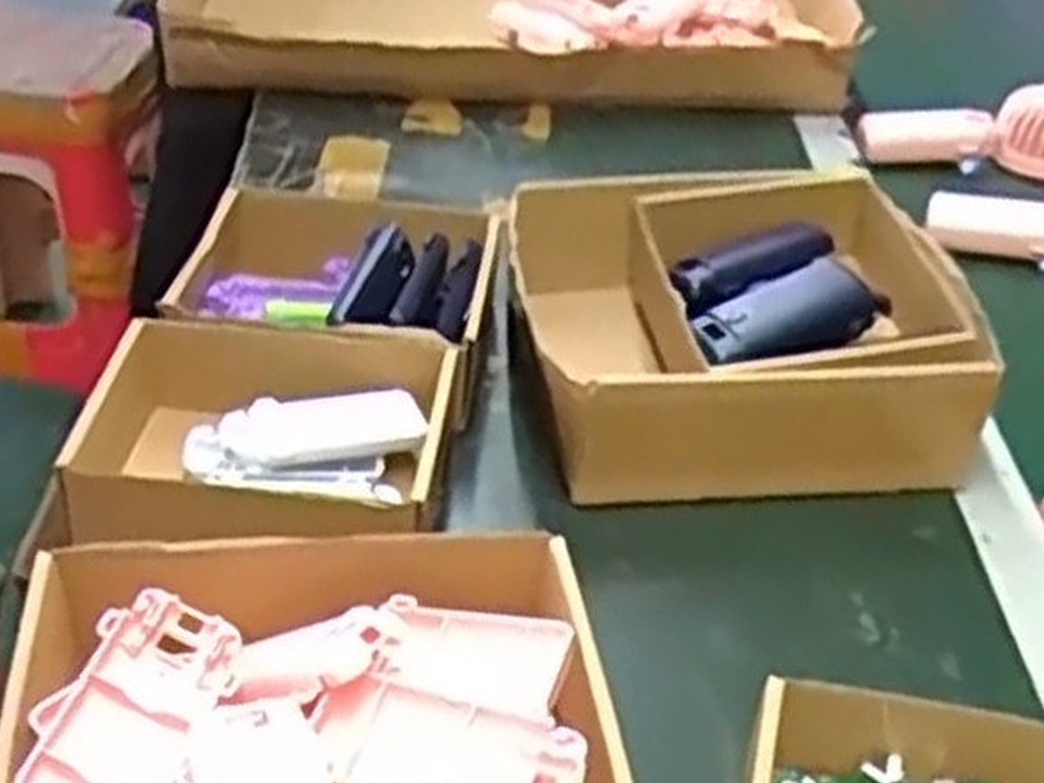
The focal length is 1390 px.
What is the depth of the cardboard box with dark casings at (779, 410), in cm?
74.2
